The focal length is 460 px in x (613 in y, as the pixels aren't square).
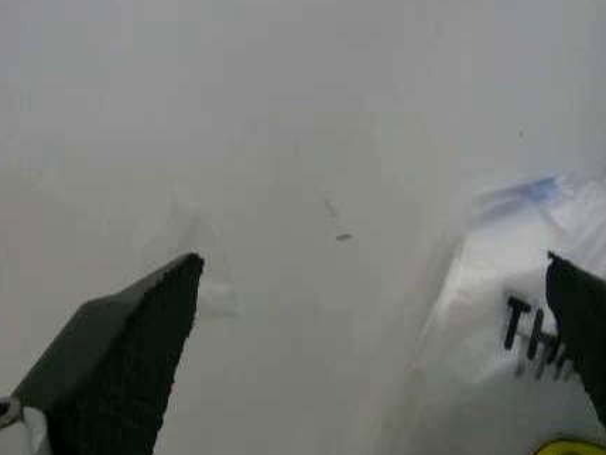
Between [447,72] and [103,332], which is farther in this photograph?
[447,72]

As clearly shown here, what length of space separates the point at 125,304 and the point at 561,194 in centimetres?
34.0

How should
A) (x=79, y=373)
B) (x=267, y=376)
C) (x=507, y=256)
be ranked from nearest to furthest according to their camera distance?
(x=79, y=373), (x=507, y=256), (x=267, y=376)

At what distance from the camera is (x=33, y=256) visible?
36.4 centimetres

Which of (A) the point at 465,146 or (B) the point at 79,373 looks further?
(A) the point at 465,146

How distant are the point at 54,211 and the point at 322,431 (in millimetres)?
248

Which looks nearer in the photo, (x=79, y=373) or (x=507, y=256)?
(x=79, y=373)

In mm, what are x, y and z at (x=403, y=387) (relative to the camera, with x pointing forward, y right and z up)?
(378, 86, -102)

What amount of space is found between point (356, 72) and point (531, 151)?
0.144 meters

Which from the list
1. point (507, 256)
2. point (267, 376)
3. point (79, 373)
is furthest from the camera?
point (267, 376)

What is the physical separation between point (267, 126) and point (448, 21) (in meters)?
0.143

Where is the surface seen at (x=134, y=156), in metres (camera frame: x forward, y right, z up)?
(0.352, -0.123, 0.039)

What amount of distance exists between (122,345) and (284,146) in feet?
0.873

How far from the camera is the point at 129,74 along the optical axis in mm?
342

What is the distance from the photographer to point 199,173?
353mm

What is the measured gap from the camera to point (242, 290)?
0.368 meters

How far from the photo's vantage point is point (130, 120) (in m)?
0.348

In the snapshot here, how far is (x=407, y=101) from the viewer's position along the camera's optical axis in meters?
0.344

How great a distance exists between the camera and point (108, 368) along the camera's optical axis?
8.8 cm

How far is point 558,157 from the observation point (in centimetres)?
34.9

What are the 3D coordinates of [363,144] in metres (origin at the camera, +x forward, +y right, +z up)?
(0.349, 0.047, 0.046)

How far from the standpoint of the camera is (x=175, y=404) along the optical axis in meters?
0.383

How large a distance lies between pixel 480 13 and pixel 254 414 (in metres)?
0.294
